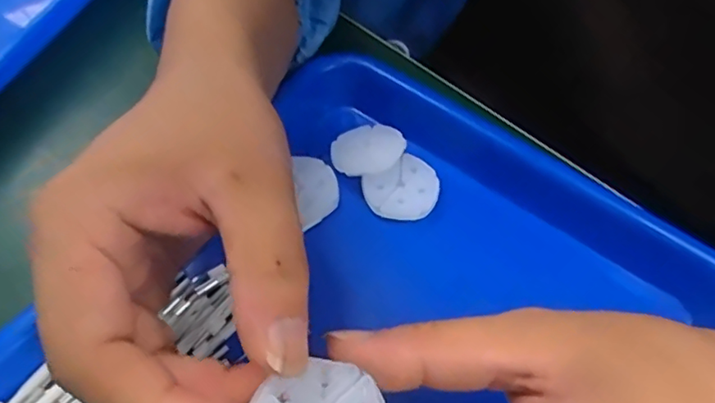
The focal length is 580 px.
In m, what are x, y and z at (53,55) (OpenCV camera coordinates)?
(-0.182, -0.088, 0.349)

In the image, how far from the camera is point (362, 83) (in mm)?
324

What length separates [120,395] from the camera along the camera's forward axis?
14.9cm

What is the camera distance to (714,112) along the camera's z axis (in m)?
0.281

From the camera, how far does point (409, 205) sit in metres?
0.288

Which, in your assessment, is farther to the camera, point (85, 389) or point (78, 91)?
point (78, 91)

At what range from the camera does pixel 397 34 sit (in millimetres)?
392

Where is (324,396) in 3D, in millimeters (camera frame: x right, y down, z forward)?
(-9, 54, 162)

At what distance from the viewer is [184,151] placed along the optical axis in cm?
17.8

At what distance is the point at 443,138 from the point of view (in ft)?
1.097

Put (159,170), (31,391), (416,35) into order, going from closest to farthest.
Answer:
(159,170) < (31,391) < (416,35)

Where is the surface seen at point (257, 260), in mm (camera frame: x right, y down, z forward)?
(-28, 16, 161)

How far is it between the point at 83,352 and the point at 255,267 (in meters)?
0.047

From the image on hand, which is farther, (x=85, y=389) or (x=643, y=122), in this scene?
(x=643, y=122)

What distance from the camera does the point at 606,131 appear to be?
336 millimetres

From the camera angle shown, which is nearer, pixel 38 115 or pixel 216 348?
pixel 216 348

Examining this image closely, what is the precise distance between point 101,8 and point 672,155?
0.354m

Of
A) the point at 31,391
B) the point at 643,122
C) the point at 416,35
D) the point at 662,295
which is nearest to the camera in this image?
the point at 31,391

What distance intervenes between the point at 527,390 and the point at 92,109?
302 millimetres

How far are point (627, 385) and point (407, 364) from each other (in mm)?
57

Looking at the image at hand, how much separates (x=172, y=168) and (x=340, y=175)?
130 mm

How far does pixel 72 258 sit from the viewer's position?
6.18 inches

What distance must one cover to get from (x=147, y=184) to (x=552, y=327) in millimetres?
126
